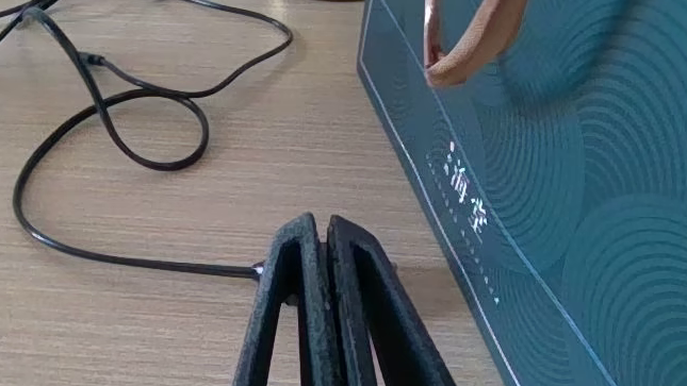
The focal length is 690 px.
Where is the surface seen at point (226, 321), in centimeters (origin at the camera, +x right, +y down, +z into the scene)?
(-5.0, 5.5, 28.0)

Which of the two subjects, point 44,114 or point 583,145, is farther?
point 44,114

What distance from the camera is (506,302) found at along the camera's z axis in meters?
0.261

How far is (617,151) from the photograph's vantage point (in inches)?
7.42

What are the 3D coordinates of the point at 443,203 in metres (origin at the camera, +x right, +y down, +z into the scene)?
(0.044, 0.006, 0.312)

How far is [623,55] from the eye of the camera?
0.182m

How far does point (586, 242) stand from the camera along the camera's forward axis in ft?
0.677

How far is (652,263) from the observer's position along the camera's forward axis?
17.9 cm

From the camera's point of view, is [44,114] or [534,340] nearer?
[534,340]

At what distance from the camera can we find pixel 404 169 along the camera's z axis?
35.8 cm

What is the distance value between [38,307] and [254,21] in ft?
0.857

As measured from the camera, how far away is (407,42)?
342 millimetres

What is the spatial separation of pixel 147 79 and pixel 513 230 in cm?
25.6

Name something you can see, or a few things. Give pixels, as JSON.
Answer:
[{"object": "black cable", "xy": [93, 253]}]

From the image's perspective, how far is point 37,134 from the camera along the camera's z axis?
0.364m

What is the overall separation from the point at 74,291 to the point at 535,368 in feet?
0.630

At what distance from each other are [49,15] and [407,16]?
0.871ft

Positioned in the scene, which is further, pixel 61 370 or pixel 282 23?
pixel 282 23
